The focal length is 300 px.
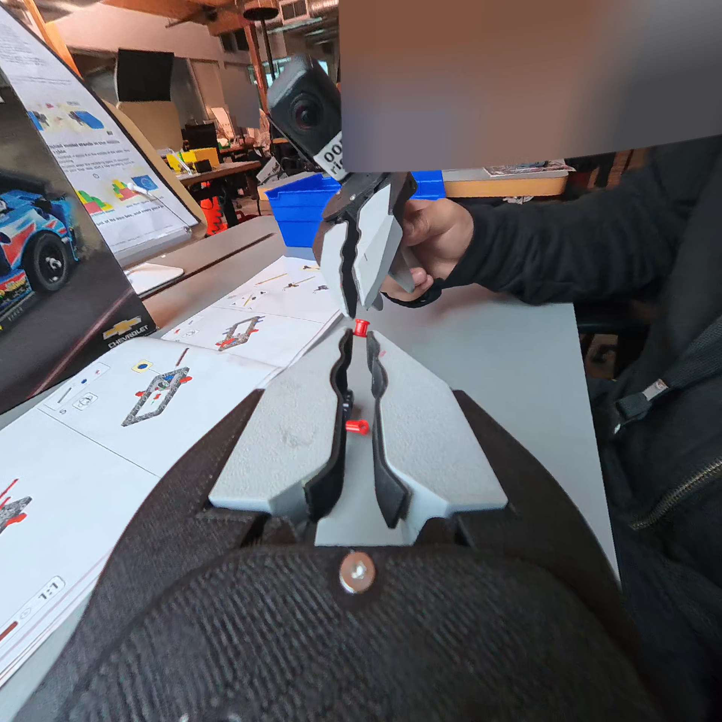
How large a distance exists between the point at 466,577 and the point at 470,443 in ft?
0.109

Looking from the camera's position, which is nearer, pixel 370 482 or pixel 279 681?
pixel 279 681

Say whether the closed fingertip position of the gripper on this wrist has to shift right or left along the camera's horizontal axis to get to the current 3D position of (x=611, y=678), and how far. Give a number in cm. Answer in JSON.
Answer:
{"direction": "right", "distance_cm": 3.3}

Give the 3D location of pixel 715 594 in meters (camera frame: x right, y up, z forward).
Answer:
(0.178, -0.117, 0.152)

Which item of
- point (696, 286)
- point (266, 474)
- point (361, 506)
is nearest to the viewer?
point (266, 474)

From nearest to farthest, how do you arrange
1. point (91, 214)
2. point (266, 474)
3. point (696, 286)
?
point (266, 474)
point (696, 286)
point (91, 214)

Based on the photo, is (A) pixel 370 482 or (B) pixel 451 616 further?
(A) pixel 370 482

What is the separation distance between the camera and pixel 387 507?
76 mm

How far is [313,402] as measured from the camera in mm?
90

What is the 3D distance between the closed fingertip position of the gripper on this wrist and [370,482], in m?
0.105

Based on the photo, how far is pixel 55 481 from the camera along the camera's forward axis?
0.719ft

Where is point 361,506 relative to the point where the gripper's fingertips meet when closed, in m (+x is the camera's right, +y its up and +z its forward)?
(0.001, -0.105, 0.034)

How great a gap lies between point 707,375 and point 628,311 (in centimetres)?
25.0

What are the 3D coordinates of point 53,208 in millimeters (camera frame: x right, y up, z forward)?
(-289, 143, 284)

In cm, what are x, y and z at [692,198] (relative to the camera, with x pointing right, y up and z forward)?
(30.4, 14.9, 27.8)

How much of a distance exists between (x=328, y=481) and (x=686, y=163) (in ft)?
1.376

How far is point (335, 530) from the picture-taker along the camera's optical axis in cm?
17.7

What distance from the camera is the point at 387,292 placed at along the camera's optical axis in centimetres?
27.9

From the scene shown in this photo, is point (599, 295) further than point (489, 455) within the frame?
Yes

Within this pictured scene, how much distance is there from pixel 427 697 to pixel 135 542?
0.181ft

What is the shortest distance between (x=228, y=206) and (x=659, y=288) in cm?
247.8

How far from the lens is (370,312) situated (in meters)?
0.371

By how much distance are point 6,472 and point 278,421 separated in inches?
11.56

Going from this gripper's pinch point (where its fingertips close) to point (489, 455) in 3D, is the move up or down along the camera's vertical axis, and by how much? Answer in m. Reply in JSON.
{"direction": "down", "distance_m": 0.038}

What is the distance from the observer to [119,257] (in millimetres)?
405

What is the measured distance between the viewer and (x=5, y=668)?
0.141 m

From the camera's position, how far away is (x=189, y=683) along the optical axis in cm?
3.9
